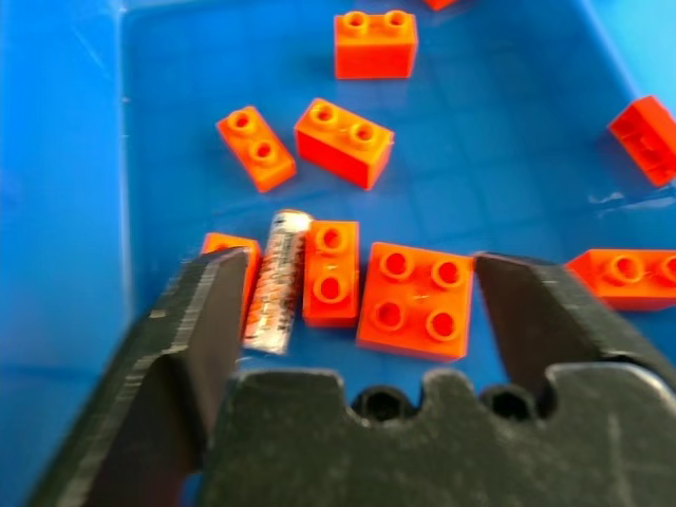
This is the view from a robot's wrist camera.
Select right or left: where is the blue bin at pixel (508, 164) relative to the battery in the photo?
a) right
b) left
a
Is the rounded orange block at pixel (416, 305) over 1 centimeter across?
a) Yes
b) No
a
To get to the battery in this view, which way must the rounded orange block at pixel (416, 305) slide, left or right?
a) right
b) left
b
